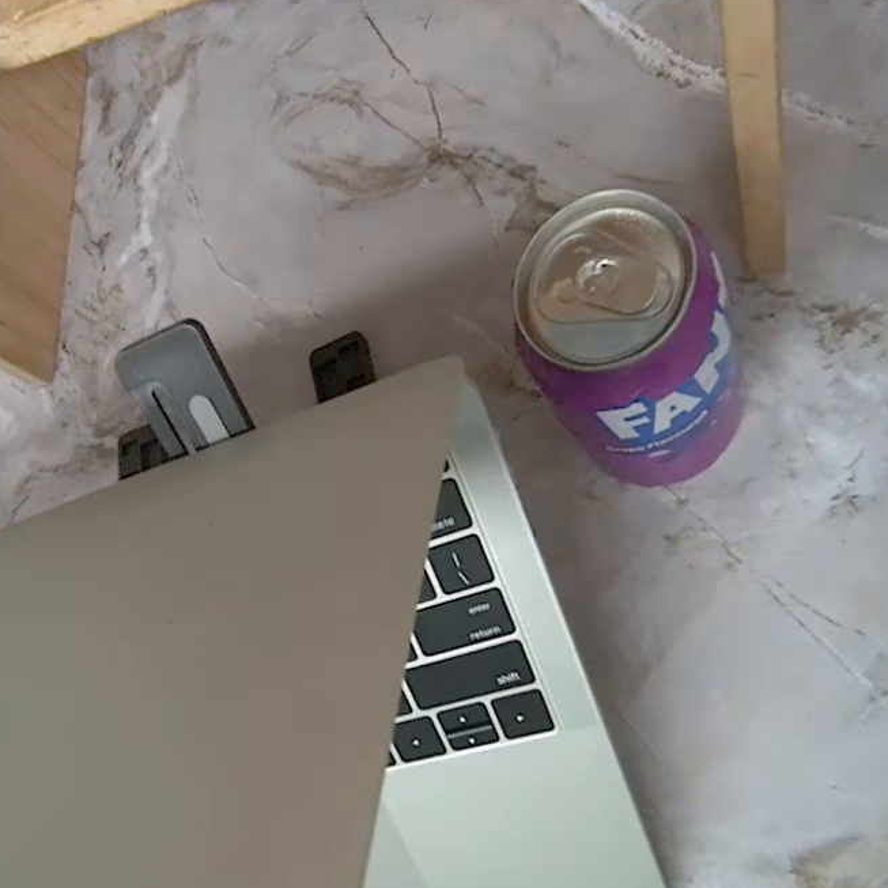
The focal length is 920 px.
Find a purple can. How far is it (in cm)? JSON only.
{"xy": [619, 278], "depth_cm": 27.2}
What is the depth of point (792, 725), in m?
0.335
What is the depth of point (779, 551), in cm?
34.8
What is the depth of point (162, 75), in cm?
53.2
